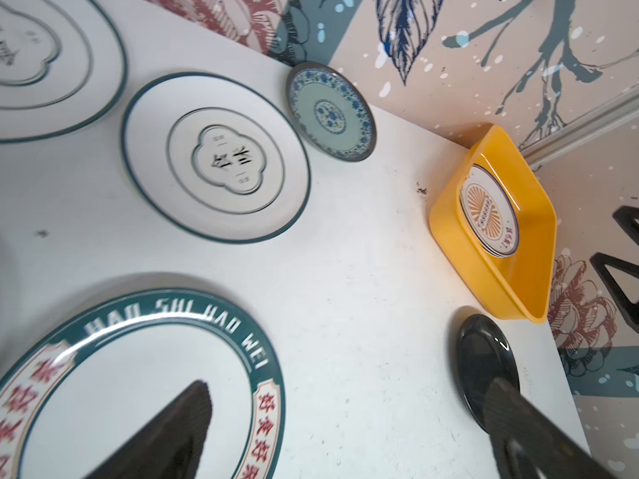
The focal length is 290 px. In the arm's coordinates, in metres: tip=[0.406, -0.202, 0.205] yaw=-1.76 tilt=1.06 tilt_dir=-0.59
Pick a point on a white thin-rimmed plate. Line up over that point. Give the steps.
White thin-rimmed plate: pixel (215, 156)
Where the gripper would land: (206, 391)
Error right in the picture ≈ -0.034 m (as if seen from straight overhead; perspective puts the point's pixel right of the landing spot)
Error up in the picture ≈ 0.200 m
Picture right, in the arm's axes = (cos(yaw), sin(yaw)) = (cos(-1.76), sin(-1.76)) = (-0.188, -0.982)
Picture up, in the arm's axes = (-sin(yaw), cos(yaw)) = (0.982, -0.188)
Move = error right · picture right + error up · picture up = -0.034 · (-0.188, -0.982) + 0.200 · (0.982, -0.188) = (0.203, -0.004) m
Goal = tip + move = (0.406, -0.202) + (0.203, -0.004) = (0.609, -0.206) m
Distance to move = √(0.203² + (-0.004)²) = 0.203 m
Lined up already (within 0.02 m)? 0.203 ≥ 0.02, so no
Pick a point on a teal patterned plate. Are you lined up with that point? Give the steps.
Teal patterned plate: pixel (326, 104)
Where the gripper would land: (206, 391)
Error right in the picture ≈ 0.091 m
Error up in the picture ≈ 0.347 m
Picture right, in the arm's axes = (cos(yaw), sin(yaw)) = (cos(-1.76), sin(-1.76)) = (-0.188, -0.982)
Picture up, in the arm's axes = (-sin(yaw), cos(yaw)) = (0.982, -0.188)
Move = error right · picture right + error up · picture up = 0.091 · (-0.188, -0.982) + 0.347 · (0.982, -0.188) = (0.324, -0.155) m
Goal = tip + move = (0.406, -0.202) + (0.324, -0.155) = (0.730, -0.357) m
Distance to move = √(0.324² + (-0.155)²) = 0.359 m
Lined up (within 0.02 m)? 0.359 ≥ 0.02, so no
